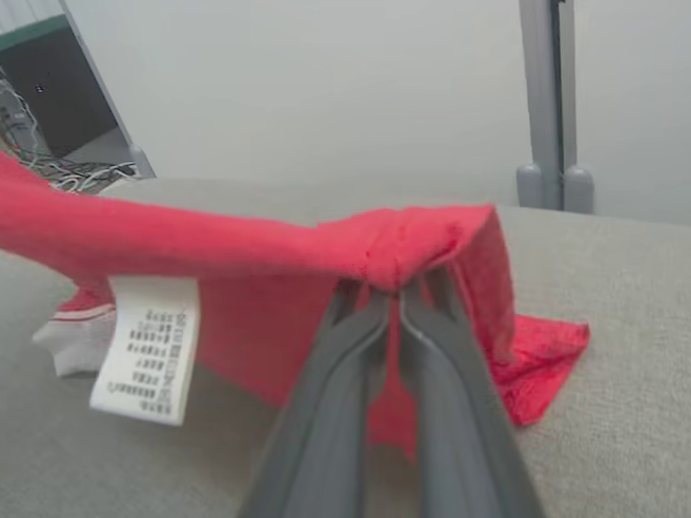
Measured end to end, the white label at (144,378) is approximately 0.03 metres.
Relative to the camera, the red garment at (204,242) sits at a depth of 0.11 metres.
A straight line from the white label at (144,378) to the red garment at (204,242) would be 0.03 metres long.
